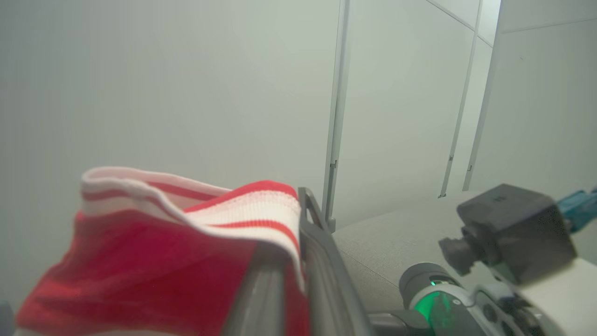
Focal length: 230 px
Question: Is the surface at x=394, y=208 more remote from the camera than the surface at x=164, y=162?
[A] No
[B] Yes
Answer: [B]

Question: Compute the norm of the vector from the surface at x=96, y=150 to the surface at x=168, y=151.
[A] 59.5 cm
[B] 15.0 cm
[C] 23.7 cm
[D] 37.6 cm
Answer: [B]

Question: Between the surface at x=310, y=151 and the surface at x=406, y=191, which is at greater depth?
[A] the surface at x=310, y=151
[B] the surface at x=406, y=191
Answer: [B]

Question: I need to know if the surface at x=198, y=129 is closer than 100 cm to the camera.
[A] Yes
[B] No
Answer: [A]

